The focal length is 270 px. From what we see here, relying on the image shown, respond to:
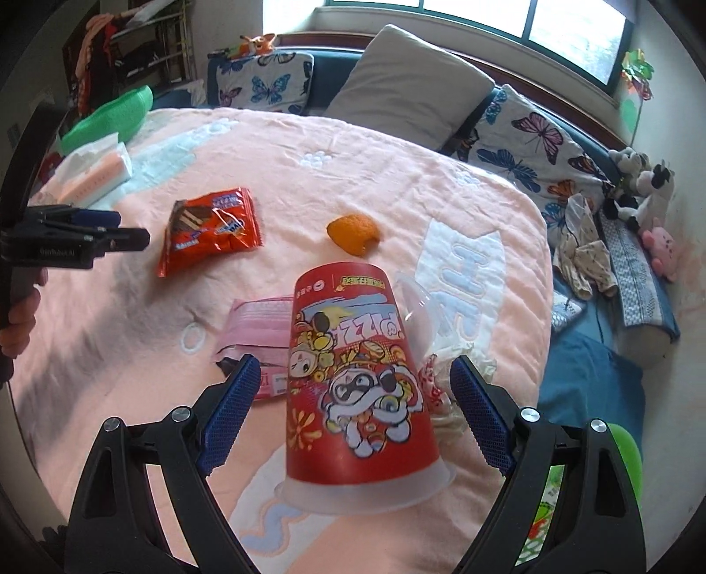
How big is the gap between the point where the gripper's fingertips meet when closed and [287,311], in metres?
0.07

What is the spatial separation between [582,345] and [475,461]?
0.65 m

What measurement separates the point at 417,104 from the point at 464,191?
708 mm

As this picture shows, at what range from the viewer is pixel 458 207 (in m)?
0.31

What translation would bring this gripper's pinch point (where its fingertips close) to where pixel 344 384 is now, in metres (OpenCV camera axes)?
(-0.006, 0.004, -0.025)

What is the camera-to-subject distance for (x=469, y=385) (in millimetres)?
94

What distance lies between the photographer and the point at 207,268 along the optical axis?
0.23 m

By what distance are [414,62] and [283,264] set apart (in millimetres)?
980

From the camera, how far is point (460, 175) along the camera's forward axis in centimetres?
35.7

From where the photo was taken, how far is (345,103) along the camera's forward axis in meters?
0.91

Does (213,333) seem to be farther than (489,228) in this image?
No

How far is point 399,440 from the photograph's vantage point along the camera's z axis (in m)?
0.09

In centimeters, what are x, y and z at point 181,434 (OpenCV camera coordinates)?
(-5.2, 4.5, 6.0)

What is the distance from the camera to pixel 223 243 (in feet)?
0.76

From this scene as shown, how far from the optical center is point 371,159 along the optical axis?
0.35 metres

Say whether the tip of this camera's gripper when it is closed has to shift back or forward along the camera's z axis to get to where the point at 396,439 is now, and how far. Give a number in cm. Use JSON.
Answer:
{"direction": "back", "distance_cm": 3.6}

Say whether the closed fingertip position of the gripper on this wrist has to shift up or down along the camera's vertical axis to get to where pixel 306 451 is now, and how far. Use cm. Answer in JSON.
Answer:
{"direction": "down", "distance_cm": 3.2}

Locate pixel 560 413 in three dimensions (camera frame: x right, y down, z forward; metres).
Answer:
(0.461, 0.289, 0.431)

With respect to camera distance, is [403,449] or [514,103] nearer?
[403,449]

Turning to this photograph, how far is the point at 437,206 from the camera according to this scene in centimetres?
30.3

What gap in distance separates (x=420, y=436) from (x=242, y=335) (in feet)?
0.41

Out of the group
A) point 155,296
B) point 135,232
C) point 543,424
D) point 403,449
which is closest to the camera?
point 543,424

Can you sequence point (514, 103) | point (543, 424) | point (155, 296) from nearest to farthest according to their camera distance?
1. point (543, 424)
2. point (155, 296)
3. point (514, 103)

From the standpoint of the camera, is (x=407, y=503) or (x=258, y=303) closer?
(x=407, y=503)

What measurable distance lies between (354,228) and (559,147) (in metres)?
0.97

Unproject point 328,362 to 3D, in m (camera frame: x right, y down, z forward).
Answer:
(-0.011, 0.033, 0.111)

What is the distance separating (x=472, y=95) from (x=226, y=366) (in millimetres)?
1081
